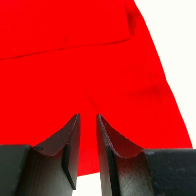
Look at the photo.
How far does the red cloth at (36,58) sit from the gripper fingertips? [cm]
I'd put it at 12.7 centimeters.
